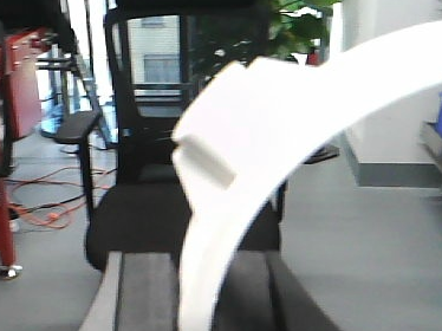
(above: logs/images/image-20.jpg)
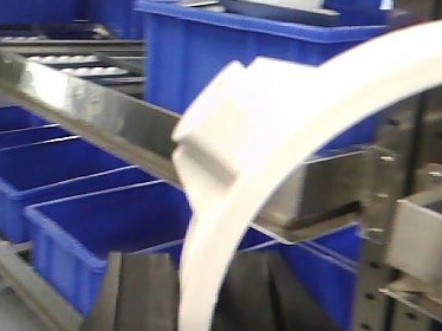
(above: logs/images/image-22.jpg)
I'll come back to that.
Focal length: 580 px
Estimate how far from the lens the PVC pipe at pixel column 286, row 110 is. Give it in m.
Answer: ~0.09 metres
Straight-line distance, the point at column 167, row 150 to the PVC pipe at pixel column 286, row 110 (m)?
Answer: ~0.74 metres
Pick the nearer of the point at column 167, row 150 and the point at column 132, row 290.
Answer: the point at column 132, row 290
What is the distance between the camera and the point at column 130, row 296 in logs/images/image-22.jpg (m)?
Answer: ~0.10 metres
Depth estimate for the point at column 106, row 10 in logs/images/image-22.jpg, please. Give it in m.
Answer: ~1.73 metres
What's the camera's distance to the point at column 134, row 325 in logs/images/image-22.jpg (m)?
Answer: ~0.09 metres
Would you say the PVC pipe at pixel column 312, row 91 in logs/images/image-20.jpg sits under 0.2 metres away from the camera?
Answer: yep
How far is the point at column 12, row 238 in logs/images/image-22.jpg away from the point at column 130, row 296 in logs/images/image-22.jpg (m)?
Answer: ~1.57 metres
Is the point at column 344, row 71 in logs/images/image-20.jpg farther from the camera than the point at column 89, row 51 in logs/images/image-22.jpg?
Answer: nope
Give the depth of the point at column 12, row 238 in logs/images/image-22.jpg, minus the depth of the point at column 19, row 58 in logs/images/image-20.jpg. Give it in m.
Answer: -0.39 metres
